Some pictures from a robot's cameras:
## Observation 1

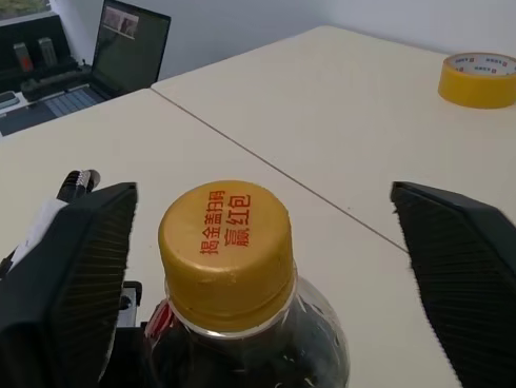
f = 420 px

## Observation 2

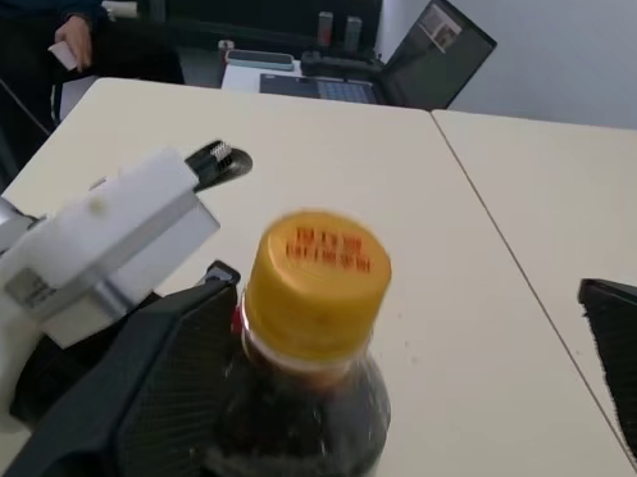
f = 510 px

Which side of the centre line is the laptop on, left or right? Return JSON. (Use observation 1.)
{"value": "left"}
